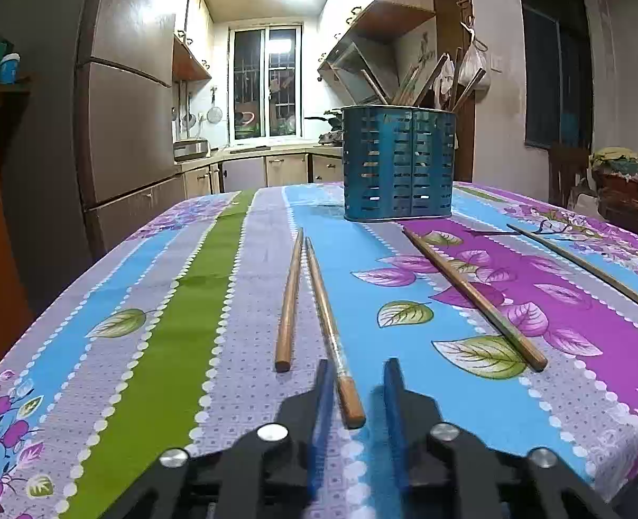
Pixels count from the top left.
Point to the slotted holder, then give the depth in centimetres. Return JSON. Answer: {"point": [399, 164], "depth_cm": 35.4}
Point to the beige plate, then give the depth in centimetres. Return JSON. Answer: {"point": null, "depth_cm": null}
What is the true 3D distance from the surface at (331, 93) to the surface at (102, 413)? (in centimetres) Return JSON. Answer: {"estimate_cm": 344.3}
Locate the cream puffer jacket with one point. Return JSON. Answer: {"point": null}
